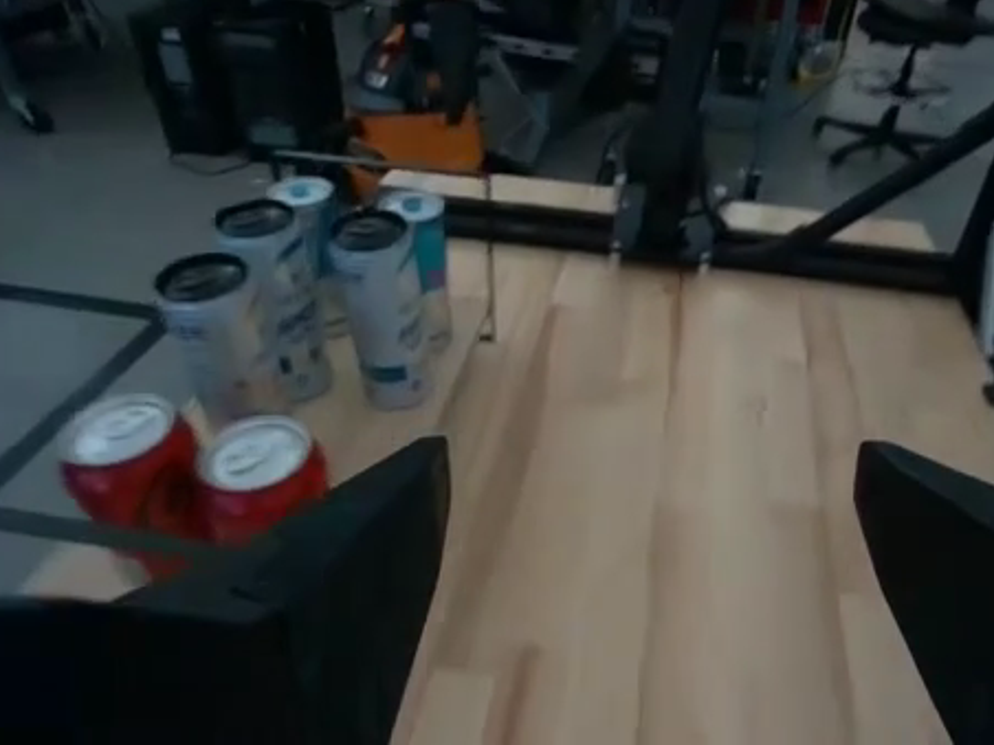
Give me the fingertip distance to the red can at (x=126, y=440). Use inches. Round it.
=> 15 inches
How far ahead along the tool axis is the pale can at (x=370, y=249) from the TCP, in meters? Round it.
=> 0.38 meters
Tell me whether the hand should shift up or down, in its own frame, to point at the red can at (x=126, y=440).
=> down
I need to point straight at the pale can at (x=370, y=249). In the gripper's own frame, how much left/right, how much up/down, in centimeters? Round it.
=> 17 centimeters left, 4 centimeters down
